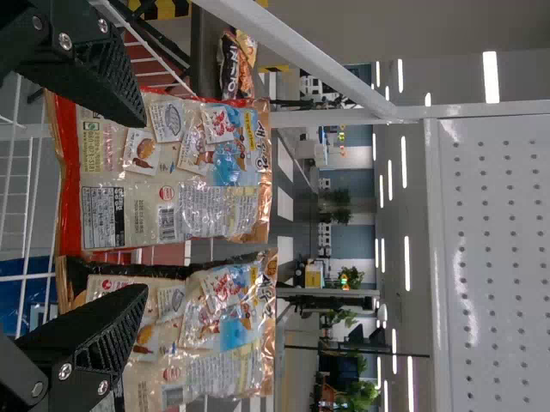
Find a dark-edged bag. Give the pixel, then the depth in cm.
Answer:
198,335, 32 centimeters
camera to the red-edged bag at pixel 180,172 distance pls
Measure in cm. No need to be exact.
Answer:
33 centimeters
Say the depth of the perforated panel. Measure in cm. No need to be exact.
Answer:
33 centimeters
